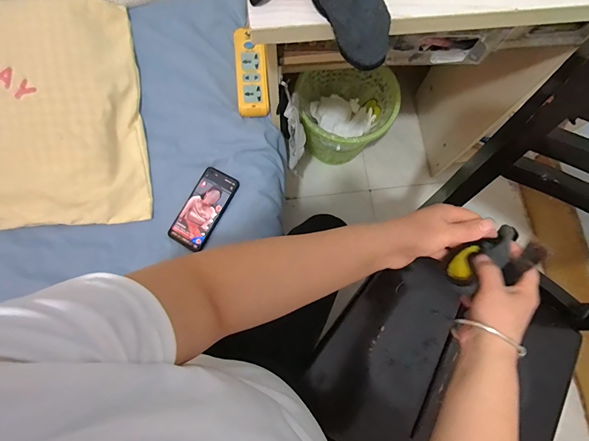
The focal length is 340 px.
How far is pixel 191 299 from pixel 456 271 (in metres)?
0.298

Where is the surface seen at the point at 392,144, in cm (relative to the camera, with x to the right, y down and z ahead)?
(33.4, -26.0, 115.8)

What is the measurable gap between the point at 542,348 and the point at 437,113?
28.15 inches

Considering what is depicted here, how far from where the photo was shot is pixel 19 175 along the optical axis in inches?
23.30

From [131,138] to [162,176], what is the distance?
0.092 metres

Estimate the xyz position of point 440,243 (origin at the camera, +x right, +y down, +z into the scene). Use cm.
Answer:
(15.2, 2.4, 35.4)

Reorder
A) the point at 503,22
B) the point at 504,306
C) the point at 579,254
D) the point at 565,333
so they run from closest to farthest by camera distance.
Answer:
the point at 504,306, the point at 503,22, the point at 565,333, the point at 579,254

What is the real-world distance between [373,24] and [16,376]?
0.421 meters

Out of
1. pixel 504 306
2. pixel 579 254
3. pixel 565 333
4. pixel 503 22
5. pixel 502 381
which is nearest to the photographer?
pixel 502 381

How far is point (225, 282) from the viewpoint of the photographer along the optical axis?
1.017 feet

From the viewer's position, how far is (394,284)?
604 millimetres

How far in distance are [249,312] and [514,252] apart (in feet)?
1.024

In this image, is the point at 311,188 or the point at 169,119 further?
the point at 311,188

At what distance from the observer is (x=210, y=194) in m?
0.636

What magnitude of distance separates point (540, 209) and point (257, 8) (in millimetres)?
1061

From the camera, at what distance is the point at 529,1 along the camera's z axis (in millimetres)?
398

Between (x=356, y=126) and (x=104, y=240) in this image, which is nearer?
(x=104, y=240)

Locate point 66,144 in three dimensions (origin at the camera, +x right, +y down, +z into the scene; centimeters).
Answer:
(-40.2, -13.4, 60.0)

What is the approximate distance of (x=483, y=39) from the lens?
49.5 cm

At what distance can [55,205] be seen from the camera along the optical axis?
0.611 meters

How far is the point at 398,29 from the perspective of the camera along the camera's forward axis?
398 mm

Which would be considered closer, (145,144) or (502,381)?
(502,381)

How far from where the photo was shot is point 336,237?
343 millimetres
